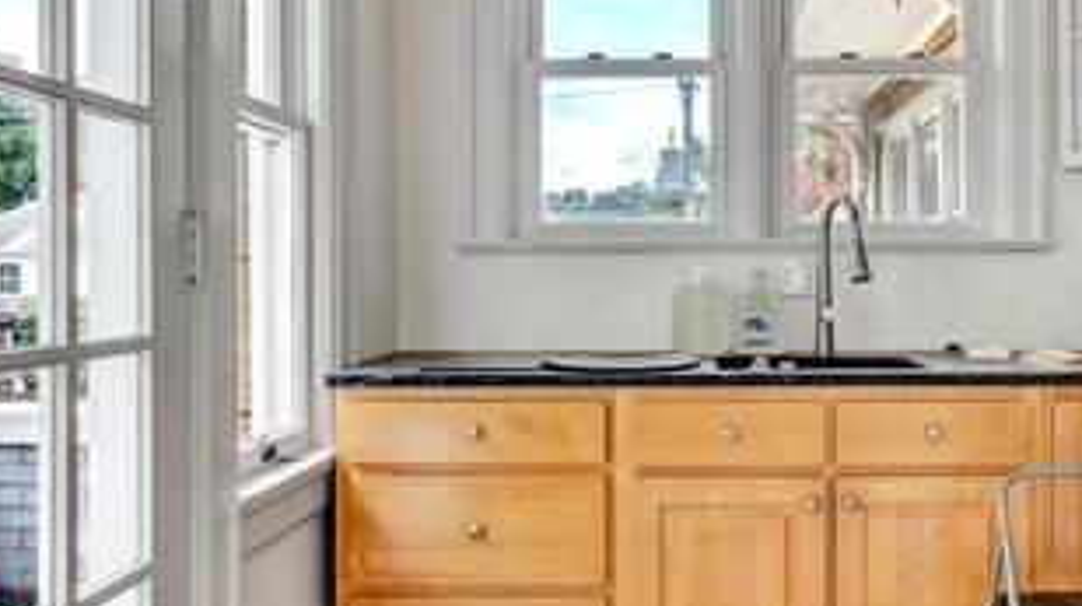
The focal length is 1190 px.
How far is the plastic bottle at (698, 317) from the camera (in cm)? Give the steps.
Edge pixels: (702, 266), (702, 357)
Physical size ≈ 24.2 cm
Size in pixels = 357 - 266 = 91 px
Distance = focal length * physical size / size in pixels = 1190 * 24.2 / 91 = 316.5 cm
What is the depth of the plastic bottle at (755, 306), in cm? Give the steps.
Edge pixels: (757, 268), (759, 354)
Physical size ≈ 23.1 cm
Size in pixels = sqrt((759 - 757)^2 + (354 - 268)^2) = 86 px
Distance = focal length * physical size / size in pixels = 1190 * 23.1 / 86 = 319.6 cm
